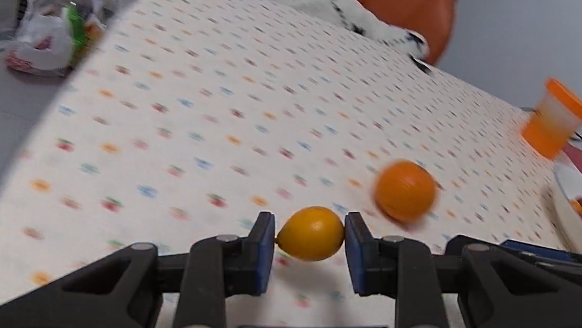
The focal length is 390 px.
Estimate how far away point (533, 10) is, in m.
1.32
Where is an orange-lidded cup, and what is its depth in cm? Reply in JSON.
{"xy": [560, 113], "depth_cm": 51.2}
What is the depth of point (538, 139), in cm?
54.5
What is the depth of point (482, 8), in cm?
161.3
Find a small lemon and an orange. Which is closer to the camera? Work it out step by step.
Small lemon: pixel (310, 234), depth: about 14.3 cm
Orange: pixel (407, 189), depth: about 24.0 cm
Compare the depths: 14.3 < 24.0
Answer: small lemon
